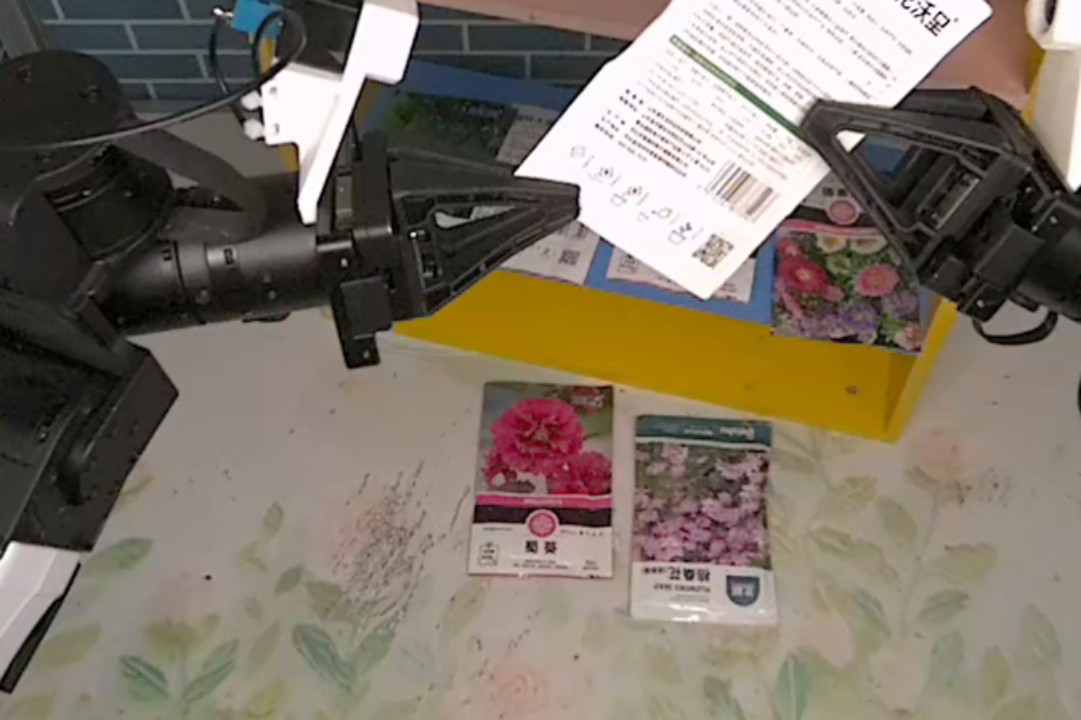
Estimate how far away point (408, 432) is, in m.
0.99
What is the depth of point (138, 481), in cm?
96.3
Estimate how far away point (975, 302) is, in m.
0.48
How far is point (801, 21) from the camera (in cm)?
46.7
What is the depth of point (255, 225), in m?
0.45
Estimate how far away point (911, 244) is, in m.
0.51
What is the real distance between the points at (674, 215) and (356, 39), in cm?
15.9
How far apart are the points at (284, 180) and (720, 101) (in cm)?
17.9
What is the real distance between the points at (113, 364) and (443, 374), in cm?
59.4
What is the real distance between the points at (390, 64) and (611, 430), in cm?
62.2
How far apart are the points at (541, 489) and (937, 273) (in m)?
0.55
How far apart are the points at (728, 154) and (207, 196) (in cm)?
21.2
